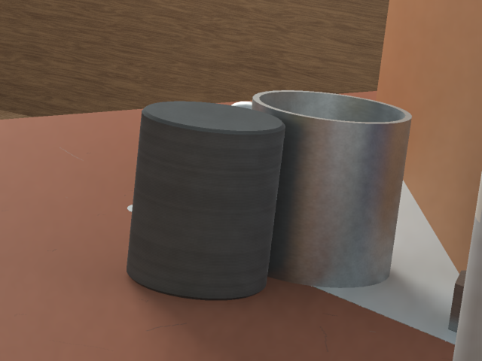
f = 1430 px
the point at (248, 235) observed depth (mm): 604
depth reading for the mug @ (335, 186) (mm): 631
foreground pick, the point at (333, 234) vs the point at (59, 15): point at (333, 234)
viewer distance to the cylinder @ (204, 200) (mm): 593
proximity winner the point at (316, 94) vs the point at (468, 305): point at (468, 305)
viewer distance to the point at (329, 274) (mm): 640
